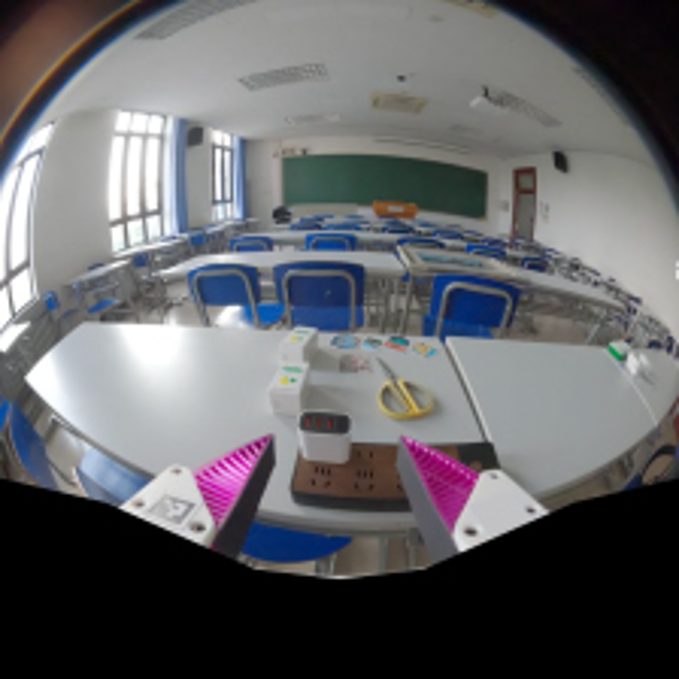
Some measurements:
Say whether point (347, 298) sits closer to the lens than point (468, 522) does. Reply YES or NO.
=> NO
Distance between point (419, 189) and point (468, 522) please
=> around 24.8 feet
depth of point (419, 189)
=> around 19.9 feet
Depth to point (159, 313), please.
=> around 8.9 feet
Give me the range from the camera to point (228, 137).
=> around 15.1 feet
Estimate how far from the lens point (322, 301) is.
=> around 3.7 feet
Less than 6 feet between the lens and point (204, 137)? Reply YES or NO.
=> NO
